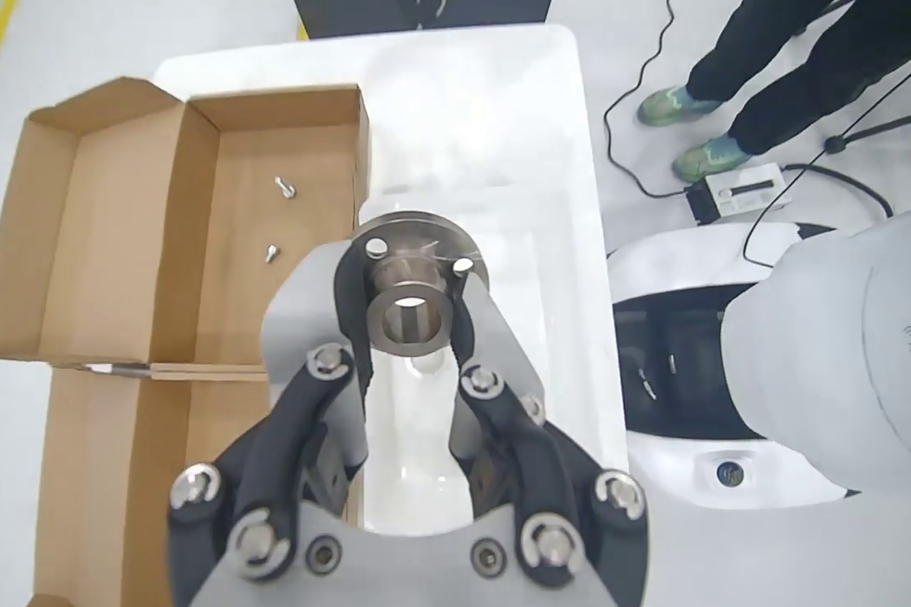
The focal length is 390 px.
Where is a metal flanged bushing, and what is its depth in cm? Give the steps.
Location: (414, 251)
Endpoints: (415, 211), (433, 351)
Size in pixels = sqrt((433 - 415)**2 + (351 - 211)**2) = 141 px
Physical size ~ 4.7 cm
Depth = focal length * physical size / size in pixels = 390 * 4.7 / 141 = 13.0 cm
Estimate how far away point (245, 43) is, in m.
1.400
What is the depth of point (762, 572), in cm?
91.6
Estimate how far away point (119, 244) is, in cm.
44.2
